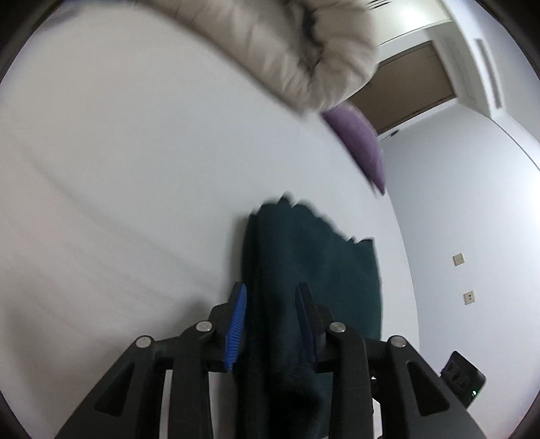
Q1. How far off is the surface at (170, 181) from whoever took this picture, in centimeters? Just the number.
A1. 15.6

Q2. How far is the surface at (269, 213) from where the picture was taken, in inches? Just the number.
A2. 7.2

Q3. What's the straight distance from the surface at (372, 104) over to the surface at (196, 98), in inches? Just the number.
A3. 105.4

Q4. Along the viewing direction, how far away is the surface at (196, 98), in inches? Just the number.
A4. 8.4

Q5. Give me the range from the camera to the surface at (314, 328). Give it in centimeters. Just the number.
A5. 8.0

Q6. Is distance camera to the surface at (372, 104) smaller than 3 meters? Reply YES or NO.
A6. YES

